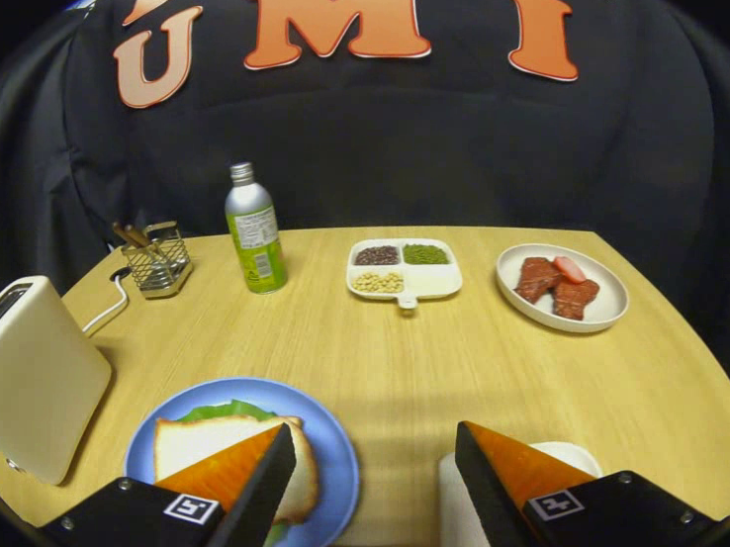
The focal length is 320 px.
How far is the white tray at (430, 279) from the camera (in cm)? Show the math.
Real size ≈ 16.6 cm
Edges: (346, 273), (461, 273)
Apparent size = 461 − 346 = 115 px
Depth = focal length × real size / apparent size = 320 × 16.6 / 115 = 46.2 cm
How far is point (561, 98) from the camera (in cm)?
45.2
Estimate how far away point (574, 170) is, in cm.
56.8
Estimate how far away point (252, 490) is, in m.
0.09
